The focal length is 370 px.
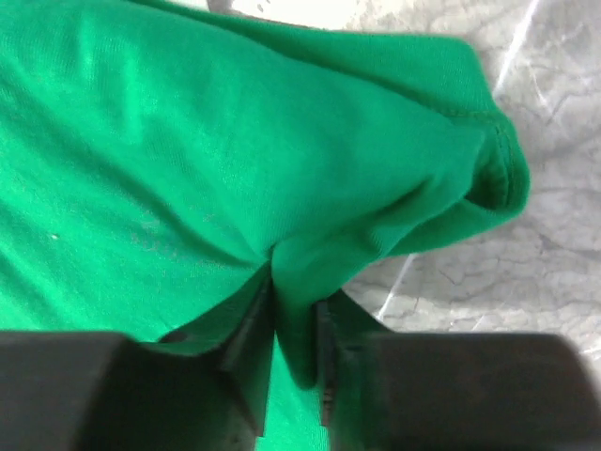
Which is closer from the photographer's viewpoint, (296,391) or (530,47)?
(530,47)

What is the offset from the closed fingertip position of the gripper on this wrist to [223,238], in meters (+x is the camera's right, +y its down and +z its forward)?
(-0.026, -0.013, -0.012)

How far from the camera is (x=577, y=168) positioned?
108 mm

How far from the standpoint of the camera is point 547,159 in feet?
0.357

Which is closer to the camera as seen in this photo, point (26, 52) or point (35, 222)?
point (26, 52)

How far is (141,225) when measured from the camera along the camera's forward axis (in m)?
0.142

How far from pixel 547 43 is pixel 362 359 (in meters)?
0.102

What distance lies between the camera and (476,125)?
0.343ft

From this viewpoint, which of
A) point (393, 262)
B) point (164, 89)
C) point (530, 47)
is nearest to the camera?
point (530, 47)

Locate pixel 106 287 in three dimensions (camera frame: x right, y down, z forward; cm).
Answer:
(-8.6, 2.7, 15.7)

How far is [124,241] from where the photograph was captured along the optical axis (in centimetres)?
14.5

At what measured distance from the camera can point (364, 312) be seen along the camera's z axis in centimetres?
9.1

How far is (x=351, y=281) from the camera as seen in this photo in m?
0.150

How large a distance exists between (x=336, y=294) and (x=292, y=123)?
0.171 ft

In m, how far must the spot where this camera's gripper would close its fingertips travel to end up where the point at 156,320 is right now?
0.066

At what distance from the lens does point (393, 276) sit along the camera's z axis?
14.4cm

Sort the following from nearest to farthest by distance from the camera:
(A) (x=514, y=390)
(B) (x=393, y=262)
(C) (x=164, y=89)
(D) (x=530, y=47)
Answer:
(A) (x=514, y=390), (D) (x=530, y=47), (C) (x=164, y=89), (B) (x=393, y=262)

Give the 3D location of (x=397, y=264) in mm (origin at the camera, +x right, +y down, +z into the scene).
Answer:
(34, 15, 141)

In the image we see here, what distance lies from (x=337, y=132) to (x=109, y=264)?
0.109m

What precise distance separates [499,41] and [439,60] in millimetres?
16

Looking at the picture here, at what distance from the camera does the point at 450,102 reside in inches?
4.17

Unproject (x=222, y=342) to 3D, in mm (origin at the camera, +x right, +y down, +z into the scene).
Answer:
(-16, 22, 69)

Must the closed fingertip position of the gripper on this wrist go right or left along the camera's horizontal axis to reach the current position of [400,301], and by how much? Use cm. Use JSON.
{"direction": "right", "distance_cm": 4.3}

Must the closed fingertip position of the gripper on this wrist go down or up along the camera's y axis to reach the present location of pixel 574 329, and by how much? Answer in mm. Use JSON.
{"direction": "down", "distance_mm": 20}

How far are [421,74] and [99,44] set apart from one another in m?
0.104

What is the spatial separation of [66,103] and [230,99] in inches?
2.57

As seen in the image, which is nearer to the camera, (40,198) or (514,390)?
(514,390)
